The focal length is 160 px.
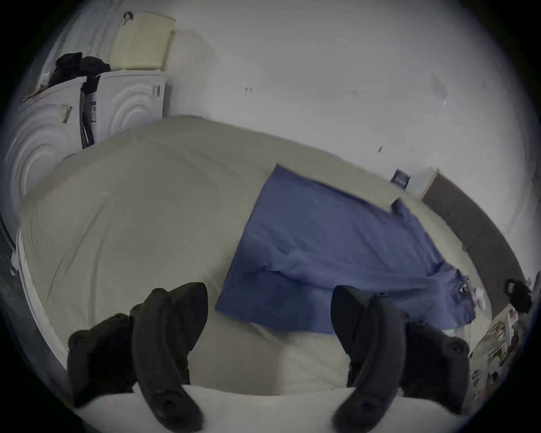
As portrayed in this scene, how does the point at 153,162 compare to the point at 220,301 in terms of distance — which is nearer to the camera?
the point at 220,301

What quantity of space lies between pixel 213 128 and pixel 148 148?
43.2 centimetres

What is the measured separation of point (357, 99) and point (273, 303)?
116.4 cm

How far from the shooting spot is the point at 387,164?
3.119 ft

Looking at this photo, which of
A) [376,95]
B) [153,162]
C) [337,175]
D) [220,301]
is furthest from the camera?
[376,95]

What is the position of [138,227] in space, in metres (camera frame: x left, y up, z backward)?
(0.186, -0.014, -0.175)

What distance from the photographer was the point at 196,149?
0.41 metres

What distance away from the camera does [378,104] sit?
719 mm

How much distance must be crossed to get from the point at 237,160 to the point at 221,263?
1.034ft

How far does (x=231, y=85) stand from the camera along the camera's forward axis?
2.603 feet

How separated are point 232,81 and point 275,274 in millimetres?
1146

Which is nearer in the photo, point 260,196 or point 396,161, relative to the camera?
point 260,196

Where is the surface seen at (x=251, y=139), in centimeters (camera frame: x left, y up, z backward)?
(8.7, 35.1, -66.2)

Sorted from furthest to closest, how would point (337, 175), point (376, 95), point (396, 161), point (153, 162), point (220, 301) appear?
1. point (396, 161)
2. point (376, 95)
3. point (337, 175)
4. point (153, 162)
5. point (220, 301)

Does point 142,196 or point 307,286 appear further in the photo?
point 142,196

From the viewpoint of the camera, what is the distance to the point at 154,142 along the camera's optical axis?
0.40 metres

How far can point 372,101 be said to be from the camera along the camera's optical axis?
2.355ft

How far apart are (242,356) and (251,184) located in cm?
29.5

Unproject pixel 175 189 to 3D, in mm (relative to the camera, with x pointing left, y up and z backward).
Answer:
(173, 49, -254)

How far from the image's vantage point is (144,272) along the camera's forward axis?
136mm

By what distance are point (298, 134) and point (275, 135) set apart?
0.15m

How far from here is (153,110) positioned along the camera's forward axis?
70.5 centimetres

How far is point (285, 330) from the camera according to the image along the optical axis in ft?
0.46
